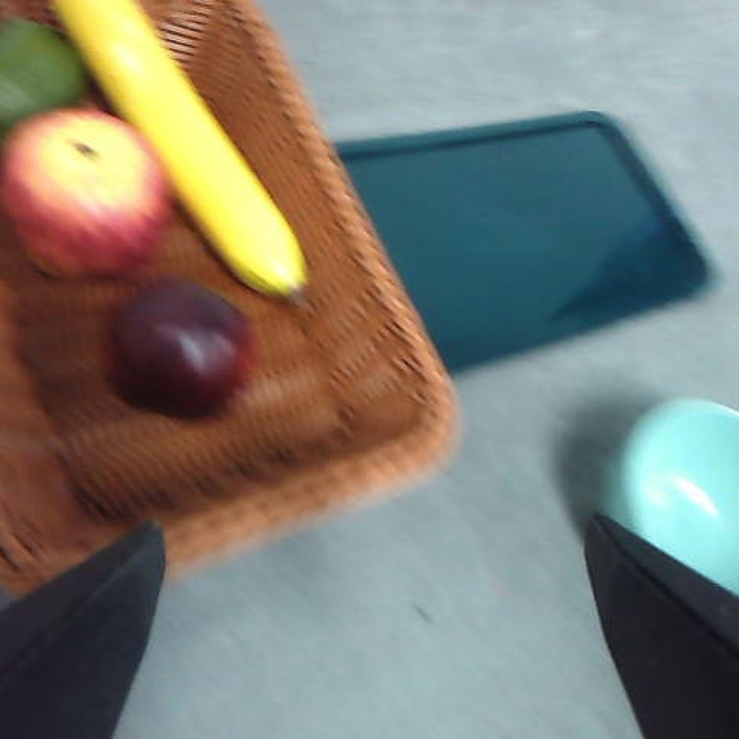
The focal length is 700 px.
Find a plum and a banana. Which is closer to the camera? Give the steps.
Plum: pixel (180, 345), depth ≈ 28.2 cm
Banana: pixel (180, 142), depth ≈ 34.1 cm
Compare the depths: 28.2 < 34.1
Closer: plum
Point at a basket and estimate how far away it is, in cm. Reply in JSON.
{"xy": [382, 447], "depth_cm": 30.2}
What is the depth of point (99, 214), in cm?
29.2
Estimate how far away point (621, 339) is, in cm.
45.0
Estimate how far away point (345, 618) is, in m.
0.322
